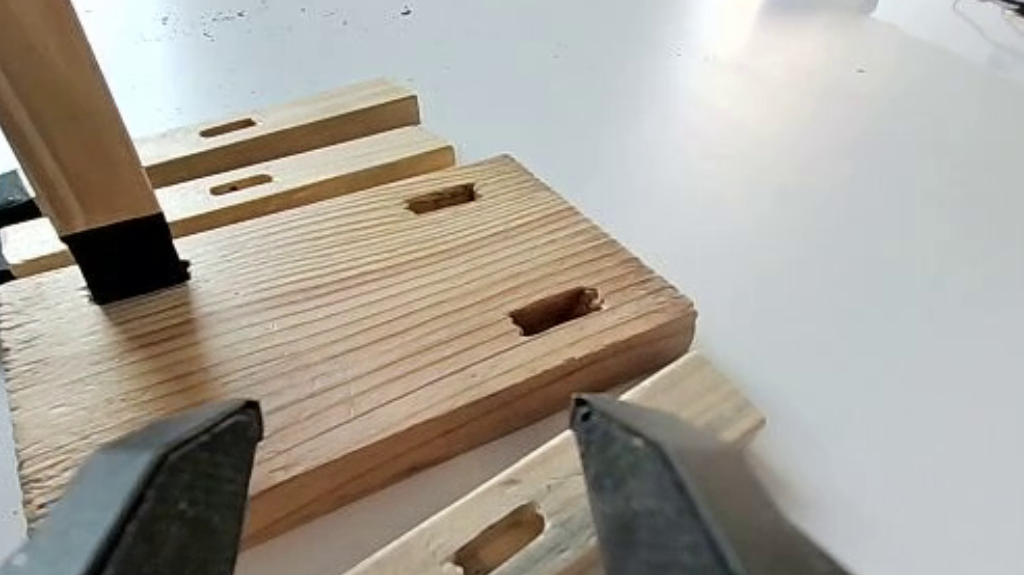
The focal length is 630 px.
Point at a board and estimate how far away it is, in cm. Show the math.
Pixel: (349, 320)
Endpoints: (18, 443), (661, 276)
Size in the image = √((661 − 18)² + (443 − 276)²) = 664 px
True size ≈ 20.8 cm
Depth = focal length × true size ÷ size in the image = 630 × 20.8 ÷ 664 = 19.7 cm
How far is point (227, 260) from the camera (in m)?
0.23
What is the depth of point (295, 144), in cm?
31.4
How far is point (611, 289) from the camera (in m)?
0.22
